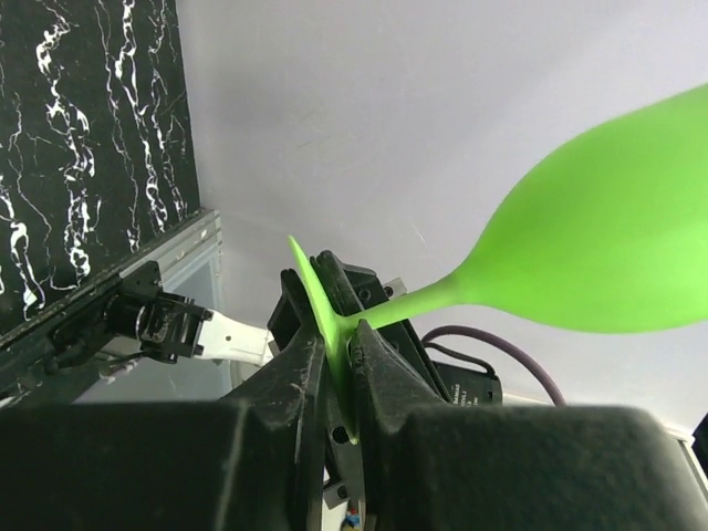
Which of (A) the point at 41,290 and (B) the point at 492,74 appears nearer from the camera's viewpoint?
(A) the point at 41,290

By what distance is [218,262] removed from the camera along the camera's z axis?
881mm

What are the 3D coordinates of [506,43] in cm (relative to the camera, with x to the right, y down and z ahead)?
(21.2, -29.7, 56.7)

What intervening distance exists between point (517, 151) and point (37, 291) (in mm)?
646

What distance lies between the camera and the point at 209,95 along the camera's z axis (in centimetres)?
70.9

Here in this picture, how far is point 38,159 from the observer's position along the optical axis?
0.460 metres

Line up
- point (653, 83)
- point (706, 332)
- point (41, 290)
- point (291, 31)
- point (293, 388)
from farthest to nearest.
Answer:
point (706, 332), point (291, 31), point (653, 83), point (41, 290), point (293, 388)

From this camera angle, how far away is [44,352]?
1.670 feet

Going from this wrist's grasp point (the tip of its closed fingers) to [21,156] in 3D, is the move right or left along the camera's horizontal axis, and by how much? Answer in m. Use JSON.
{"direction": "left", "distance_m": 0.334}

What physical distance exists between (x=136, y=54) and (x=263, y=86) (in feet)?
0.611

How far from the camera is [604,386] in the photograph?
2.555ft

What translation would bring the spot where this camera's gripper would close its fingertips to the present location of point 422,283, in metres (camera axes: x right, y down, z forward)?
(0.138, 0.009, 0.627)

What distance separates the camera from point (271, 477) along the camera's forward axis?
4.7 centimetres

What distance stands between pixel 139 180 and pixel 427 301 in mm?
583

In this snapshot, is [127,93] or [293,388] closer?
[293,388]

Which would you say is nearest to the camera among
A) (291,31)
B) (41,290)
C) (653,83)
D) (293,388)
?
(293,388)

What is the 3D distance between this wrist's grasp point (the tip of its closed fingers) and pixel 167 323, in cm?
46.7

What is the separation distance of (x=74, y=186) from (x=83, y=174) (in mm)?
20

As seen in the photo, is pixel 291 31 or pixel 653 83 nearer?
pixel 653 83

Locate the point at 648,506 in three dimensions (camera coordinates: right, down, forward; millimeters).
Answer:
(20, 16, 29)

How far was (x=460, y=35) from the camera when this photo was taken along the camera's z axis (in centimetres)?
57.8

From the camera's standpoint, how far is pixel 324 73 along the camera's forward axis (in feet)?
2.126

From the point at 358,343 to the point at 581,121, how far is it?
608mm

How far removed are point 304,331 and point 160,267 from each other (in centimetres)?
64.2

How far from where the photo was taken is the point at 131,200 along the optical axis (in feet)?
1.998

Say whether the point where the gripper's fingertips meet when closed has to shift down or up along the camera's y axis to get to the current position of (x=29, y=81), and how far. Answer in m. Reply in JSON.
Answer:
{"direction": "up", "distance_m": 0.210}

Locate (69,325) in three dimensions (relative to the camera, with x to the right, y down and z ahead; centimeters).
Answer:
(-34.2, 7.1, 52.9)
